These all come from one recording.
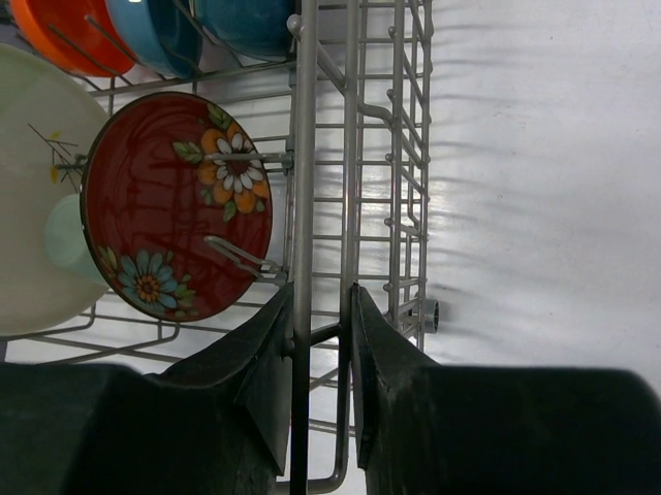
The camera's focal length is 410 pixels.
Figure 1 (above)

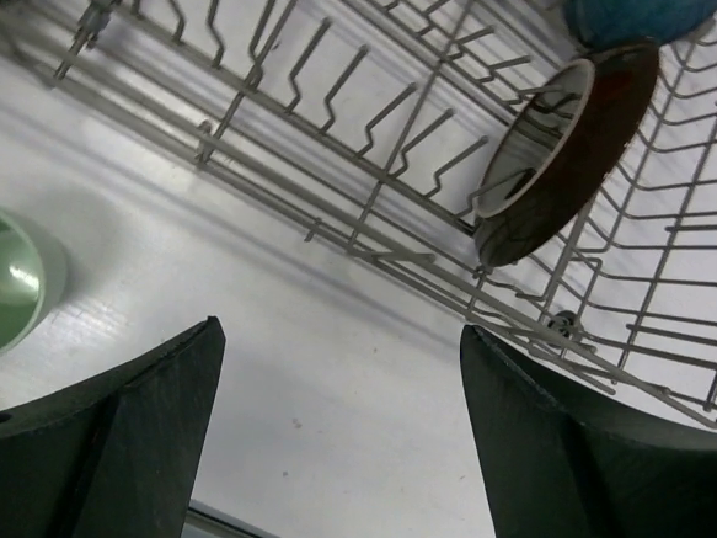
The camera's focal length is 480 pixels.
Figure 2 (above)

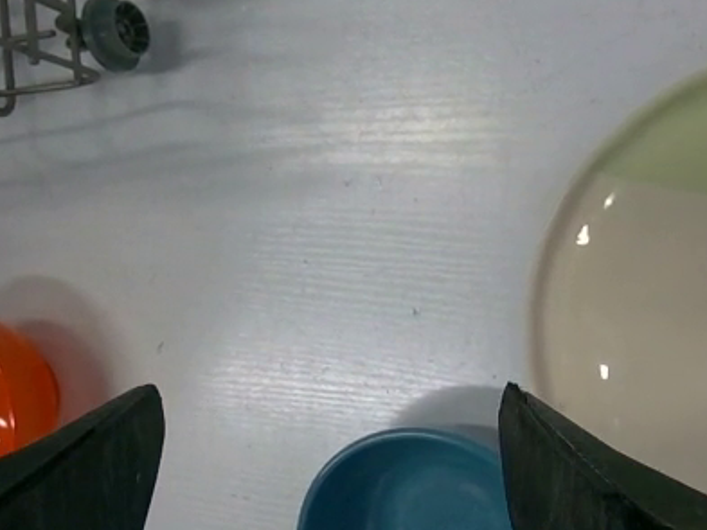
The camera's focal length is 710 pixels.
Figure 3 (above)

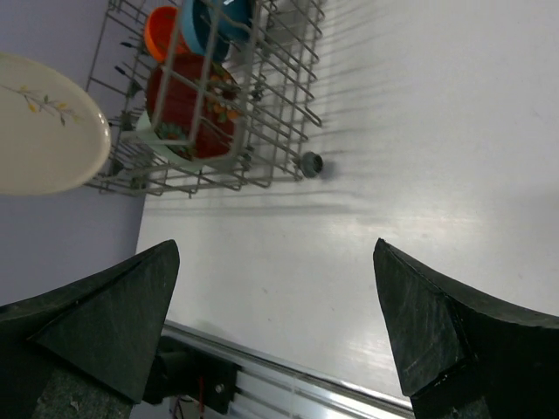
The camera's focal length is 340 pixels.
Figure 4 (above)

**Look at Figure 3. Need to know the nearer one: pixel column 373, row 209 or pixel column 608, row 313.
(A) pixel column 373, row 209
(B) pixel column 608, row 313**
(B)

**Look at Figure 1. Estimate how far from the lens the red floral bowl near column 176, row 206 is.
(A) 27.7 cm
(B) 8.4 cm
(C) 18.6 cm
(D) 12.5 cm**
(A)

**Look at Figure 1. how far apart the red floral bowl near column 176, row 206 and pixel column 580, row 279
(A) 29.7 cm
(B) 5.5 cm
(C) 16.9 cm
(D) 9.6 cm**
(A)

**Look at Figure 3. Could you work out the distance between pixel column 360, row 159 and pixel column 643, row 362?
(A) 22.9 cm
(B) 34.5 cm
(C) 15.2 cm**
(C)

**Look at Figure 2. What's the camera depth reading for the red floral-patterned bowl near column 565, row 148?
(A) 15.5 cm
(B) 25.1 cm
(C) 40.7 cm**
(B)

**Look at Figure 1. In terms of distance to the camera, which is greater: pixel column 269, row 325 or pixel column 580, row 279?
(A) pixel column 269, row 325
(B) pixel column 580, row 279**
(B)

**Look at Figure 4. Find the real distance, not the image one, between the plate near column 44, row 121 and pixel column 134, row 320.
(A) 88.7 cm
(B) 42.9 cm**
(B)

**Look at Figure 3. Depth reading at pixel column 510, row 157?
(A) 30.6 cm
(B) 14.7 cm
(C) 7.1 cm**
(A)

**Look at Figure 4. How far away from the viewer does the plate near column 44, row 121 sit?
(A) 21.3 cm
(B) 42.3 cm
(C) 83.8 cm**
(B)

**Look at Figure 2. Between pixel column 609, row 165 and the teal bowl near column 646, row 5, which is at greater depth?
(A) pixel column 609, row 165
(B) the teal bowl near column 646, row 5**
(B)

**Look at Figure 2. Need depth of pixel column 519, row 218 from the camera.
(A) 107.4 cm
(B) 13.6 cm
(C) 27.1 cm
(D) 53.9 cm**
(C)

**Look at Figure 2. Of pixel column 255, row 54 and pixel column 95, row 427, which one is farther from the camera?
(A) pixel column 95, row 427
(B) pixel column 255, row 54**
(B)

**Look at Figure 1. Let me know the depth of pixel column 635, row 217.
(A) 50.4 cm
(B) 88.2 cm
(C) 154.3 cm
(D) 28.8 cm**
(D)

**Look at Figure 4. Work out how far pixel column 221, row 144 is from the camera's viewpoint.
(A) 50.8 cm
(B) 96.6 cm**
(A)

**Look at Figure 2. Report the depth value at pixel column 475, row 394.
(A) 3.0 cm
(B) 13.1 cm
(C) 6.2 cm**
(B)

